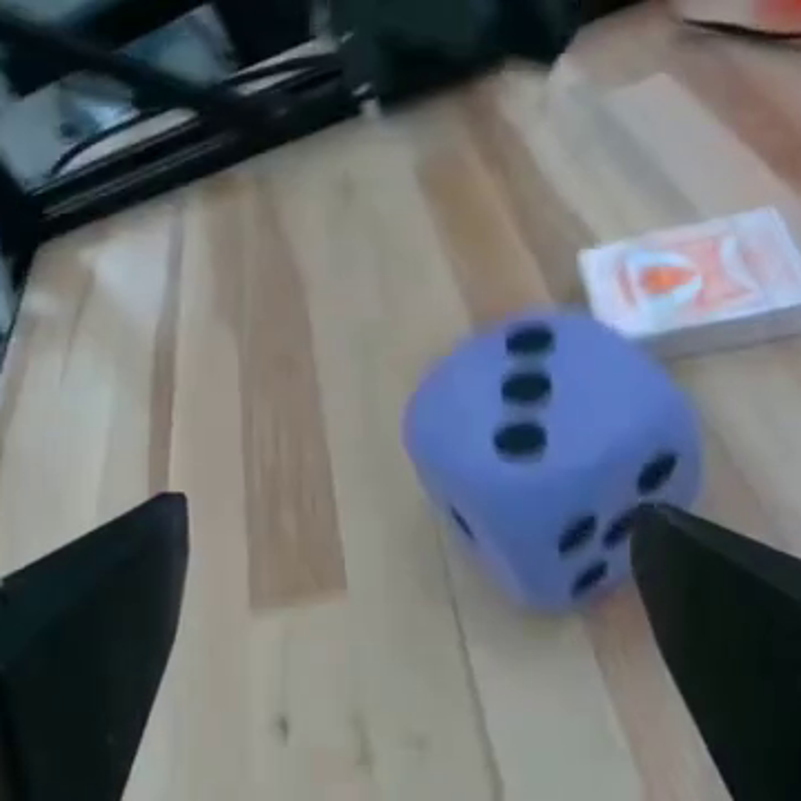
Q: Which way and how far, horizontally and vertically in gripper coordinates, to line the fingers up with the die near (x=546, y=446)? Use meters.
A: Right: 0.053 metres, down: 0.038 metres
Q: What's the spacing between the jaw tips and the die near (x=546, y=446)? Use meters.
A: Approximately 0.132 metres
